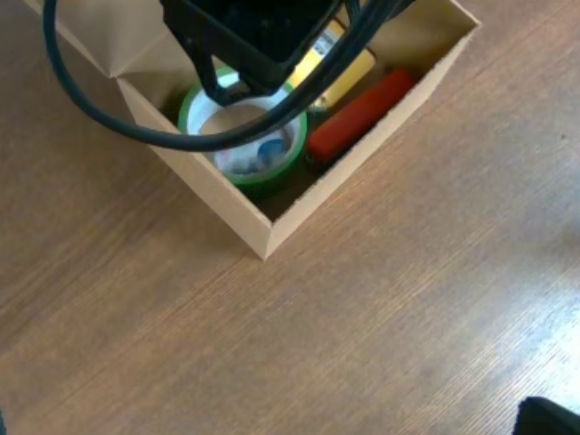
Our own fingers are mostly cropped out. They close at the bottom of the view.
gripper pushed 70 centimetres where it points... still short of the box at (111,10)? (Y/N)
N
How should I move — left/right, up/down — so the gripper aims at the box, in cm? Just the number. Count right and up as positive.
-9.9, 5.9
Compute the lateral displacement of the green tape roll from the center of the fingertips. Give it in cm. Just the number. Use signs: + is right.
-0.7
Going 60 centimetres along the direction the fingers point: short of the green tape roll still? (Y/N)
N
